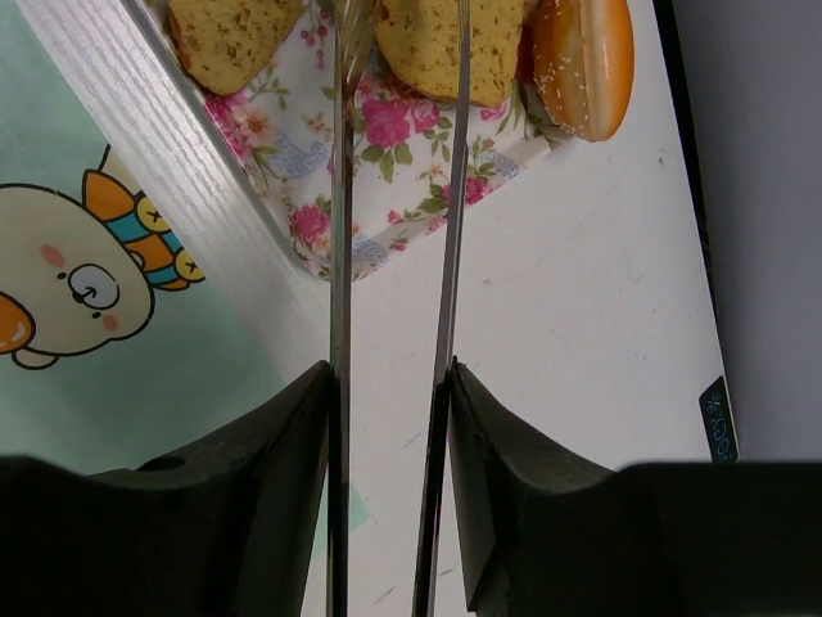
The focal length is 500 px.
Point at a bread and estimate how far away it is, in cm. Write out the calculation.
Pixel: (583, 37)
Edge pixels: (534, 70), (633, 70)
Size in pixels = 633 - 534 = 99 px
Real size ≈ 4.7 cm
Distance = focal length × real size / size in pixels = 500 × 4.7 / 99 = 23.7 cm
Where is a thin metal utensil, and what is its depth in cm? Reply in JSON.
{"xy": [352, 37], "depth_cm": 22.1}
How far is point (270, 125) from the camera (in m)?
0.217
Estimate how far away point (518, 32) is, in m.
0.236
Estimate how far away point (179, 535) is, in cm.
5.2
